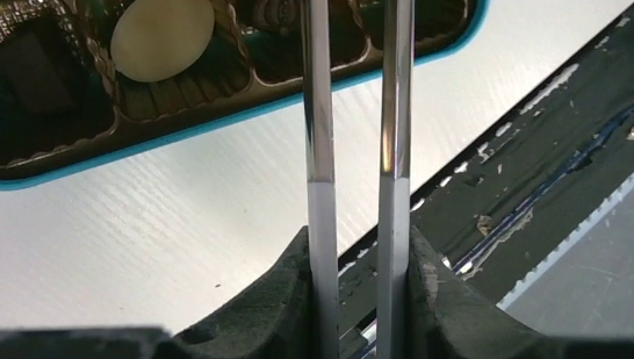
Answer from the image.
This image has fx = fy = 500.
depth at point (258, 31) (centimetres)	16.4
depth at point (31, 7) (centimetres)	14.7
depth at point (344, 19) (centimetres)	16.5
depth at point (520, 220) (centimetres)	31.6
depth at point (195, 249) (centimetres)	24.1
